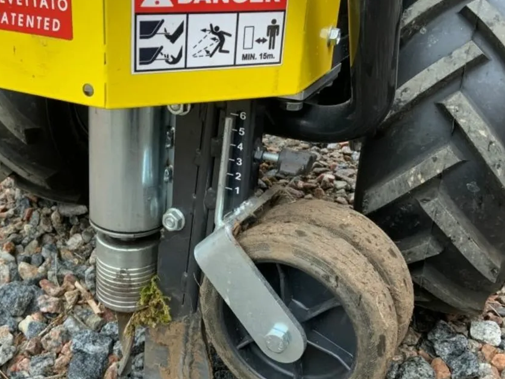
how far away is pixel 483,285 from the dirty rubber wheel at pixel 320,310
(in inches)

About 7 inches

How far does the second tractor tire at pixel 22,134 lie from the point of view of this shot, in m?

About 1.12 metres

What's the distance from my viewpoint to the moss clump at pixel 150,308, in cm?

About 101 centimetres

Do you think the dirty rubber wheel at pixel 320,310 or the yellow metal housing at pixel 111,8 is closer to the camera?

The yellow metal housing

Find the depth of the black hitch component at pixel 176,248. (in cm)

About 98 centimetres

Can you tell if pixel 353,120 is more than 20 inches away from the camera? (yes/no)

Yes

